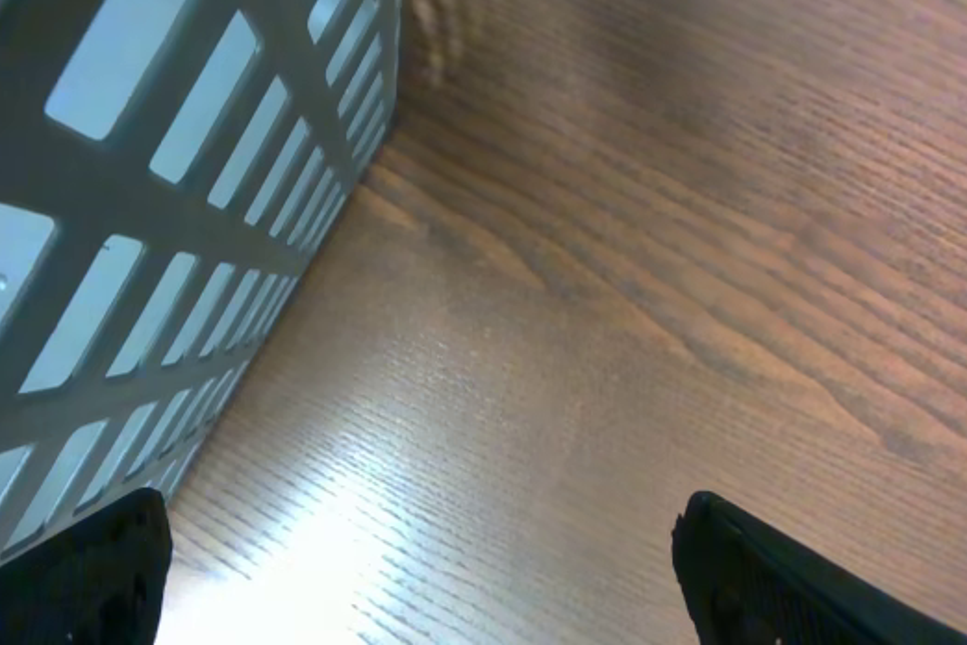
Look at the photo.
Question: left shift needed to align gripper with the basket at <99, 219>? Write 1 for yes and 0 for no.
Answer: 1

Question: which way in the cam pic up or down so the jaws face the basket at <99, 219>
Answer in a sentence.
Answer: To line up on the basket at <99, 219>, the camera view shows the gripper should go up.

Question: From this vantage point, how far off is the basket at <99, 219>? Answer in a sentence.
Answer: The basket at <99, 219> has a depth from the camera of 8.9 cm.

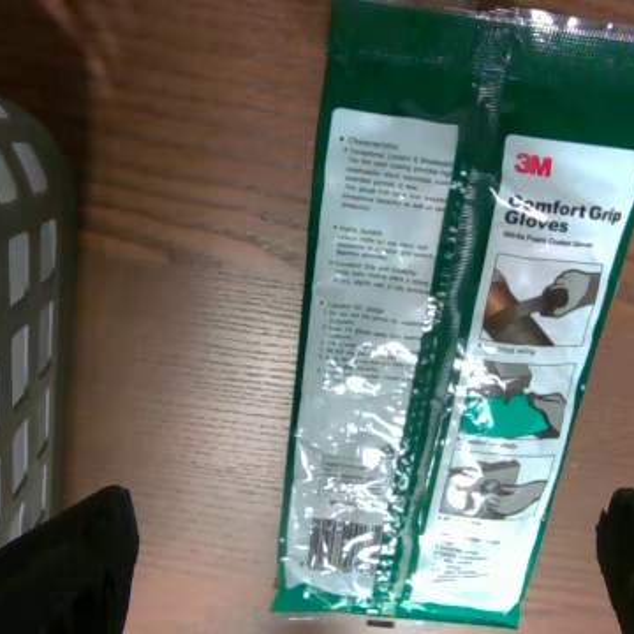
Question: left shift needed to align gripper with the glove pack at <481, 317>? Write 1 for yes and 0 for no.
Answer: 0

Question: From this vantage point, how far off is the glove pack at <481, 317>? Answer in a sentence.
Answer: The glove pack at <481, 317> has a depth from the camera of 24.8 cm.

